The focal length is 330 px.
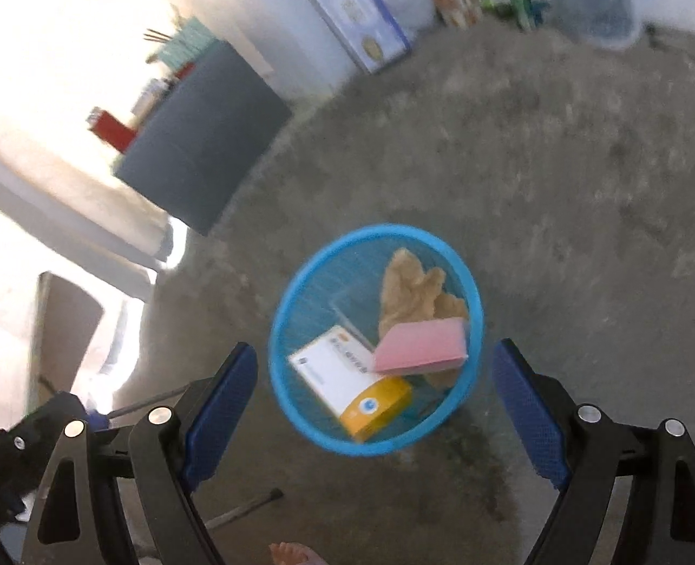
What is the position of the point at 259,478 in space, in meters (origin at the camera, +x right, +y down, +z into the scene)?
(-0.186, 0.399, 0.581)

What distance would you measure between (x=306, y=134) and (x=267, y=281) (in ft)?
1.651

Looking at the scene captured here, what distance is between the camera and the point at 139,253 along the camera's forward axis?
105.3cm

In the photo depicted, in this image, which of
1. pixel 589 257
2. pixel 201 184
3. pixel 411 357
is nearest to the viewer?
pixel 411 357

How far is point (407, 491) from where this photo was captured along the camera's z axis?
438mm

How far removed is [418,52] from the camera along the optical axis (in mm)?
875

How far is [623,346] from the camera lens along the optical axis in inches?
13.41

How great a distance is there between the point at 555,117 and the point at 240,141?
3.011ft

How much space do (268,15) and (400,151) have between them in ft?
2.132

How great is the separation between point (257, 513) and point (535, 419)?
0.695m

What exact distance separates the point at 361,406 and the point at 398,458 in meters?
0.248

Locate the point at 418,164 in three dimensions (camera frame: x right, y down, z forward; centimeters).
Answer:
(14.9, -25.3, 67.5)

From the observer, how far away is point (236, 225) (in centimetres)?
96.6

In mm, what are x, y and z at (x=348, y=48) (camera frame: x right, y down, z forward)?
(-12, -751, 890)

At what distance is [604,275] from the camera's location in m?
0.389

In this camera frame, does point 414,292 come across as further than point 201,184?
No

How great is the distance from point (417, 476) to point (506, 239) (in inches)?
16.00

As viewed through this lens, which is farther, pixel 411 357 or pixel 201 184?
pixel 201 184

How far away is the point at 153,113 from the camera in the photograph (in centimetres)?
78.4

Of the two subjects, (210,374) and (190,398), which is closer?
(190,398)

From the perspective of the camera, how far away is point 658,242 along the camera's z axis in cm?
34.5

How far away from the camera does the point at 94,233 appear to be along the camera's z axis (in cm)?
91.4

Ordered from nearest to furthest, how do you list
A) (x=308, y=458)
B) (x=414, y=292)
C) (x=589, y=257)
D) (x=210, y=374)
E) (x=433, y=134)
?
(x=414, y=292), (x=589, y=257), (x=308, y=458), (x=433, y=134), (x=210, y=374)
